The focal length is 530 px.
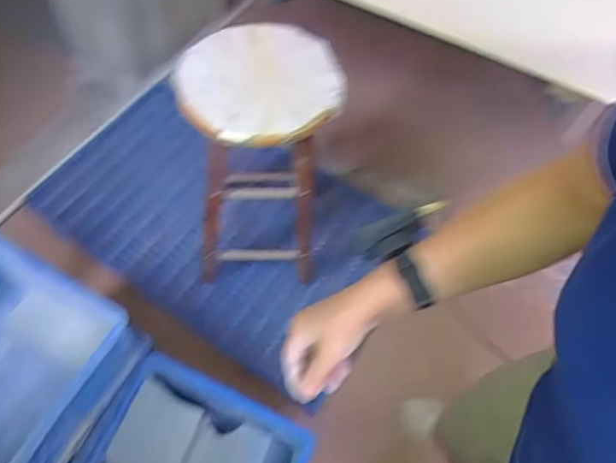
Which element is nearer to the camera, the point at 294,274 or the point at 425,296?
the point at 425,296

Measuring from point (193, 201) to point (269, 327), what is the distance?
0.427 m

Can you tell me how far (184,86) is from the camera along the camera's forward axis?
94.4cm

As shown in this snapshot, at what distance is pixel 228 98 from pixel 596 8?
89.6cm

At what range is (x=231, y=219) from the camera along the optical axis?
147.2 cm

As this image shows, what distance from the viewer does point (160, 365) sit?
0.951 metres

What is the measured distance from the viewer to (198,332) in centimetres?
133.4

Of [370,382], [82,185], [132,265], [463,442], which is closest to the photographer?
[463,442]

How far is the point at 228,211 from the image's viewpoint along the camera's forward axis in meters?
1.445

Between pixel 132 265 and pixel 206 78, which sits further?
pixel 132 265

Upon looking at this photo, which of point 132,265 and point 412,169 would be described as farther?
point 412,169

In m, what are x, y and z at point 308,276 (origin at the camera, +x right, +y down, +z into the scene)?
(0.000, 0.116, 1.393)

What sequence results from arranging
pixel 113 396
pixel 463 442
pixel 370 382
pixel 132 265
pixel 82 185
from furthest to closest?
1. pixel 82 185
2. pixel 132 265
3. pixel 370 382
4. pixel 113 396
5. pixel 463 442

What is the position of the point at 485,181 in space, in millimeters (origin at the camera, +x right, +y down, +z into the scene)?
(585, -169, 1798)

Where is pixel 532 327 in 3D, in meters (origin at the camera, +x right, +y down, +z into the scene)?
(0.284, 0.121, 0.699)

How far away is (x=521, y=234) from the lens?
0.468m

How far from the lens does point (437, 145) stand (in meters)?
1.675

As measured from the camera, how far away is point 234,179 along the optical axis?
1.408 meters

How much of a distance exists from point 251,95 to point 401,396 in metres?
0.752

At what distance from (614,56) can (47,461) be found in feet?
4.982

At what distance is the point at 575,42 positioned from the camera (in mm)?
1289

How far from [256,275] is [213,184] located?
0.274 metres

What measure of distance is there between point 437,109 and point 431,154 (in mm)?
141
